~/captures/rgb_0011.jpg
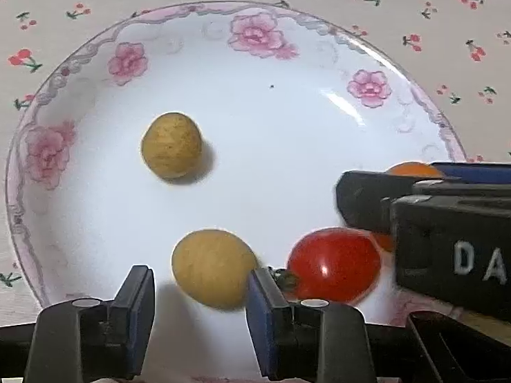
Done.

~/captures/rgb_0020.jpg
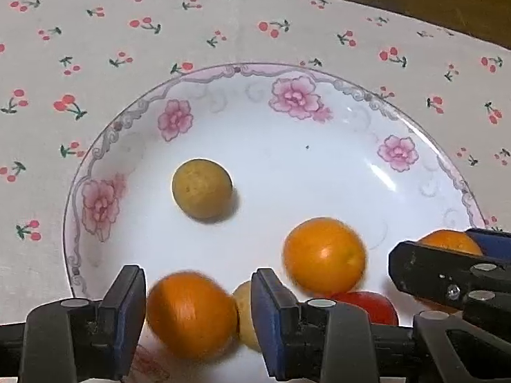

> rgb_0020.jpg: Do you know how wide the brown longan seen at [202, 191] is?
2.6cm
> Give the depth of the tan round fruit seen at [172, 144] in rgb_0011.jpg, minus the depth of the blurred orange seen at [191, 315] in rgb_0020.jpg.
3.3cm
